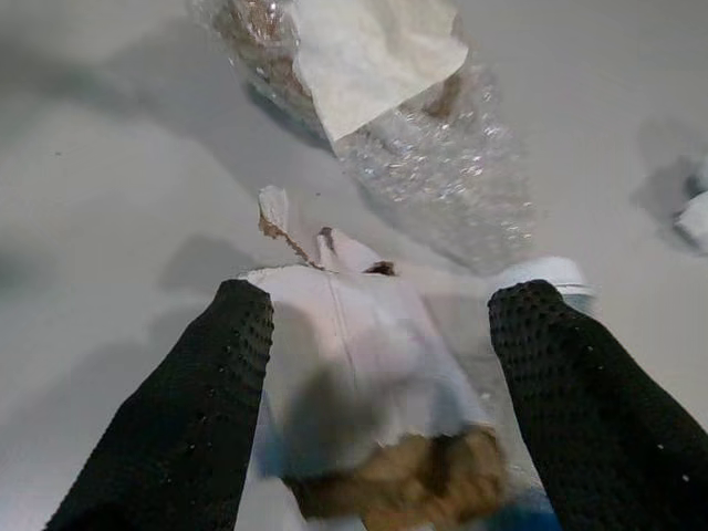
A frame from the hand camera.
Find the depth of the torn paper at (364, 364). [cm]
11.3 centimeters
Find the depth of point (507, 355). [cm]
9.9 centimeters
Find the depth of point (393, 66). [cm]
14.2 centimeters
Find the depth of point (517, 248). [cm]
17.5 centimeters
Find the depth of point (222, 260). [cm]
14.8 centimeters
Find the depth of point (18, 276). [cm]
13.2 centimeters
